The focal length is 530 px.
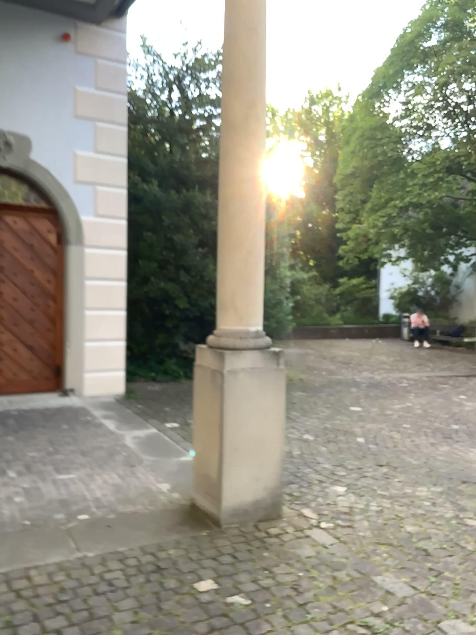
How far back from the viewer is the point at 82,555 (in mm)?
2547

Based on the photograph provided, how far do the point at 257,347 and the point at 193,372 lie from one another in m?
0.42

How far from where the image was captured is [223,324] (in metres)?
3.10

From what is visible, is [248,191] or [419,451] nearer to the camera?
[248,191]

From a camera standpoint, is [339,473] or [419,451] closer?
[339,473]

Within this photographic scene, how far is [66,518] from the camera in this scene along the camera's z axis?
2.93 metres

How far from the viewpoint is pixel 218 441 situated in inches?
117

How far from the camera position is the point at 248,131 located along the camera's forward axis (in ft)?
9.86

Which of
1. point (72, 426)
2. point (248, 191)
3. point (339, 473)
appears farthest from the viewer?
point (72, 426)

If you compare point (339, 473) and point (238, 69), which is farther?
point (339, 473)

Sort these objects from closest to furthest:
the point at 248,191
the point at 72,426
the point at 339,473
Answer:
the point at 248,191 → the point at 339,473 → the point at 72,426

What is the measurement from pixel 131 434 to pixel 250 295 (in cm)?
214

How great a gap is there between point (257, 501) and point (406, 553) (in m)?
0.84

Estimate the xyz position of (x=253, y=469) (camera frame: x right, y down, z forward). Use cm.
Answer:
(9, 91, 307)

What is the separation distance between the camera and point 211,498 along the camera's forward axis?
304 centimetres

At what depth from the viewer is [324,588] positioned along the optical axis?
2.39 m

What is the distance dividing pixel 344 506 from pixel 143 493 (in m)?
1.27

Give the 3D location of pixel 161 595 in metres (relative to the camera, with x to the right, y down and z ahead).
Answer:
(-0.32, 1.20, 2.24)

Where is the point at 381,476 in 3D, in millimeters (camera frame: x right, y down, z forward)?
(1097, 1254, 4047)

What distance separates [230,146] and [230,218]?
1.34 ft

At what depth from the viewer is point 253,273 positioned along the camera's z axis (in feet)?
10.1

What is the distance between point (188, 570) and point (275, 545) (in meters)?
0.52

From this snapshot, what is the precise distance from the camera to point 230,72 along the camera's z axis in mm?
3051
